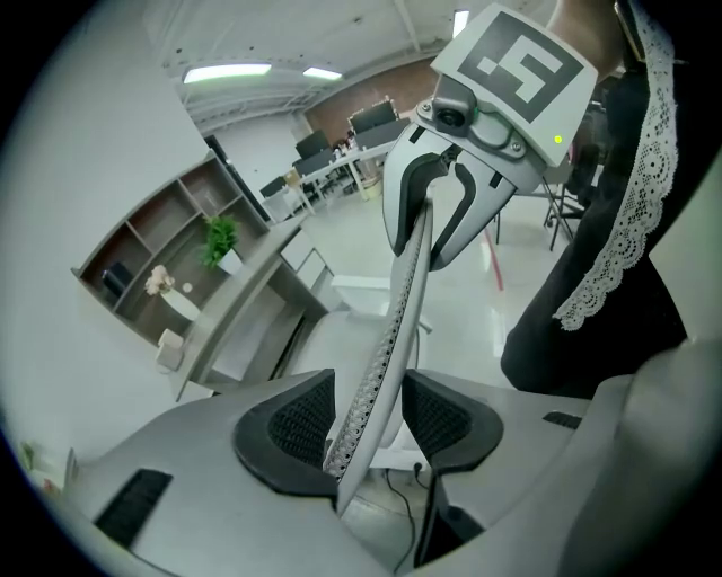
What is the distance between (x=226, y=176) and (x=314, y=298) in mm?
882

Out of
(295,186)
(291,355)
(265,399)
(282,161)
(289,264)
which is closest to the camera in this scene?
(265,399)

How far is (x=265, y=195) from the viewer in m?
3.304

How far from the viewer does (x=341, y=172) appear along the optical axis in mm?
3399

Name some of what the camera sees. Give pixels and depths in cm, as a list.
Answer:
- backrest [405, 294]: 9.7 cm

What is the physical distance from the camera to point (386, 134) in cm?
177.5

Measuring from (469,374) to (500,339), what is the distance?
0.245 meters

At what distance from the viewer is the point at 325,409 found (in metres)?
0.093

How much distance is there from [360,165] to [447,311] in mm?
2624

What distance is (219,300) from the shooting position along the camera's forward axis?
592 mm

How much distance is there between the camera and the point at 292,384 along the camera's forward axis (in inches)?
3.15

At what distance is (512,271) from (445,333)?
0.642 metres

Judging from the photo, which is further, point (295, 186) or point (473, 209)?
point (295, 186)

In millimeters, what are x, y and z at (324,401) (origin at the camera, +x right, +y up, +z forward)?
(-25, -72, 92)

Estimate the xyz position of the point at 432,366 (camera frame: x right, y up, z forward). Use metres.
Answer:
(0.344, -0.404, 0.771)

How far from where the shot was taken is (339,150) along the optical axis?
89.51 inches

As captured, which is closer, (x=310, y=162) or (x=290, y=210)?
(x=310, y=162)

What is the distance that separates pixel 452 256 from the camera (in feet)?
0.418
